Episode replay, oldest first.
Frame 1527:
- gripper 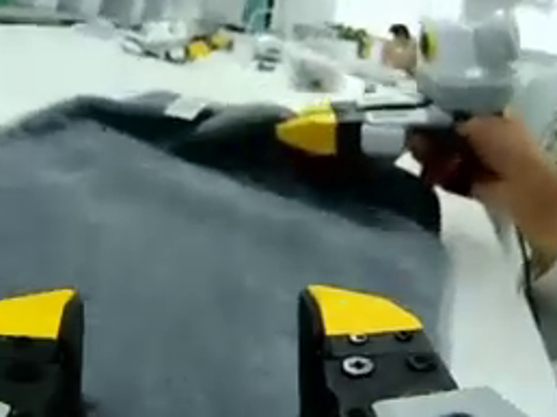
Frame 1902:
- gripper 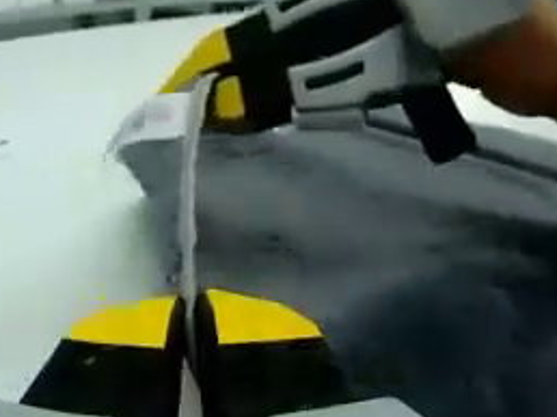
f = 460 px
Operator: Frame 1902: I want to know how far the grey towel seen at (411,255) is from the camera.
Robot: 27.4 centimeters
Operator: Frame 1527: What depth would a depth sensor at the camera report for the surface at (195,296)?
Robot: 21.5 centimeters
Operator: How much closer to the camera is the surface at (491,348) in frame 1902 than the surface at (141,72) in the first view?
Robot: 59.3 centimeters
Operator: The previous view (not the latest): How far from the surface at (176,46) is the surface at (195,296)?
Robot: 93.5 centimeters
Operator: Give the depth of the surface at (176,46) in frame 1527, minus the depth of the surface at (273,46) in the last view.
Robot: 82.2 centimeters
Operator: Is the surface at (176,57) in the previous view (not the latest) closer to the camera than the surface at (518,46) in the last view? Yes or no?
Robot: no
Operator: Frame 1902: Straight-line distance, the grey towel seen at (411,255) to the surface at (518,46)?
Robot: 13.6 centimeters
